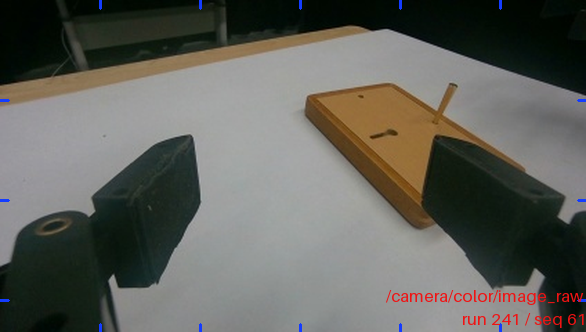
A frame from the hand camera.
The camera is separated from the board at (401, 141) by 10.4 inches.
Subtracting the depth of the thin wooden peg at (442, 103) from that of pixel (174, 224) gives -8.3 inches.
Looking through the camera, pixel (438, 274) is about 7.4 inches away.
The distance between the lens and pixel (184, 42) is 71.1 inches.
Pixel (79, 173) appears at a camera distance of 8.7 inches.
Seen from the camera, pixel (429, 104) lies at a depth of 14.7 inches.
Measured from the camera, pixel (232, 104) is 12.7 inches away.
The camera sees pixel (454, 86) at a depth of 11.5 inches.
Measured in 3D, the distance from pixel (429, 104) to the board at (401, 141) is 5.6 inches.
